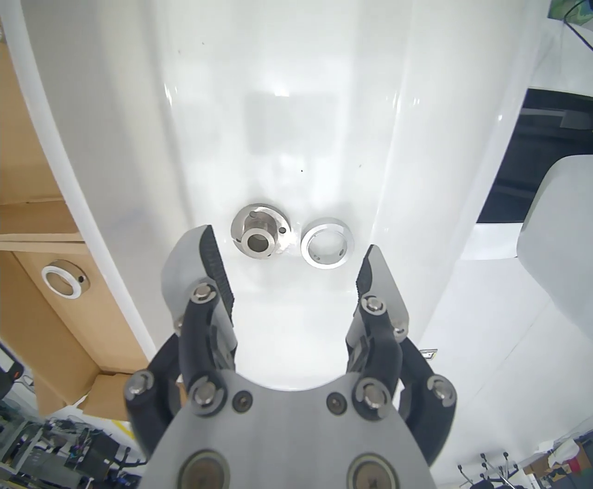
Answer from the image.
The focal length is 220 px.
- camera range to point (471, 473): 2.54 m
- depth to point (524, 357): 1.47 m
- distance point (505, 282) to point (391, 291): 1.46 m
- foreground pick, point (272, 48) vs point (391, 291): point (391, 291)
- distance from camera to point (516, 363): 1.51 m
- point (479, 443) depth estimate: 2.37 m
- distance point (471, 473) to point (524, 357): 2.53 m
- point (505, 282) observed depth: 1.08 m
